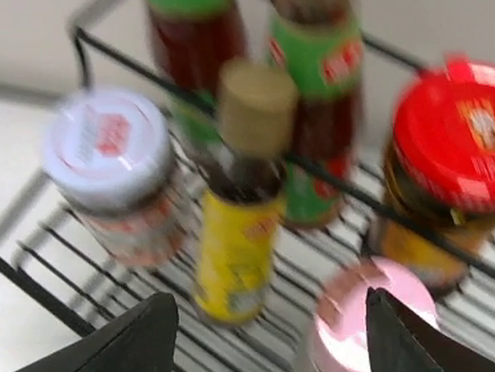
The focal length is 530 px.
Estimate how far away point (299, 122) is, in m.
0.23
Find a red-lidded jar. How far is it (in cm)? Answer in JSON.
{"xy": [477, 142], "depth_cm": 19.6}
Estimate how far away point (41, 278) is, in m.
0.47
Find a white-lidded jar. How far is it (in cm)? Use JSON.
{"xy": [108, 150], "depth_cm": 24.6}
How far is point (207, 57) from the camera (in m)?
0.26
